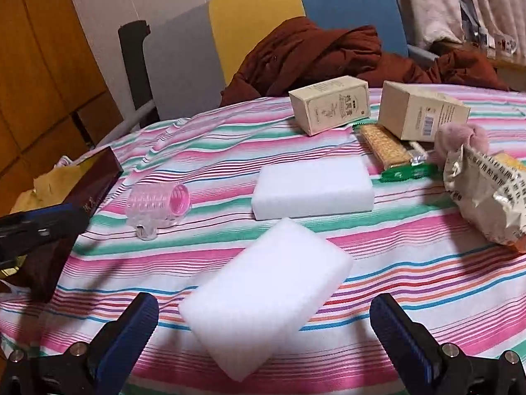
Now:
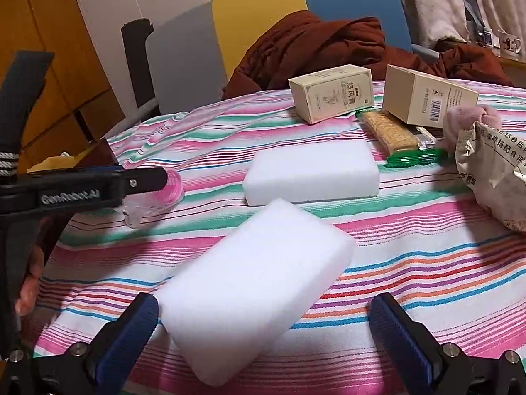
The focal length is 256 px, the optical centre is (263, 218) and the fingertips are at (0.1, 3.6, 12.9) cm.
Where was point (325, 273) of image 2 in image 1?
[328, 287]
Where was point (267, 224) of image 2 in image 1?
[276, 243]
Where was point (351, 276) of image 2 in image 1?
[348, 285]
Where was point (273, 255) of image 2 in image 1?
[282, 270]
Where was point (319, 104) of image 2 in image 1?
[318, 118]
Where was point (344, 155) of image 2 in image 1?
[342, 173]
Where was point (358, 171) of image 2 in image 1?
[354, 188]
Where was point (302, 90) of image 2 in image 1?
[302, 104]
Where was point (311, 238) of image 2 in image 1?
[315, 256]
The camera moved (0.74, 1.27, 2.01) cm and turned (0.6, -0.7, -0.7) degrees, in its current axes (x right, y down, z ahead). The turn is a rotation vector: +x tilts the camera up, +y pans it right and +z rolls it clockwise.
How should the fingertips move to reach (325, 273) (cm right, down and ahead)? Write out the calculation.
In image 1: (328, 287)
Lens distortion: too large to triangulate
Depth by eye ≈ 11.4 cm
Right of the camera ≈ 2.9 cm
Down from the camera ≈ 2.6 cm
From the fingertips = (right, down, depth) - fingertips = (2.9, 2.6, 11.4) - (0.1, 3.6, 12.9) = (2.8, -1.0, -1.5) cm
Between the fingers? maybe
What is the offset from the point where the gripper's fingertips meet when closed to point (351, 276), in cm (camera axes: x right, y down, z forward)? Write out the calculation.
In image 1: (348, 285)
Lens distortion: too large to triangulate
Depth by eye ≈ 12.7 cm
Right of the camera ≈ 4.6 cm
Down from the camera ≈ 3.1 cm
From the fingertips = (right, down, depth) - fingertips = (4.6, 3.1, 12.7) - (0.1, 3.6, 12.9) = (4.5, -0.5, -0.2) cm
Between the fingers? maybe
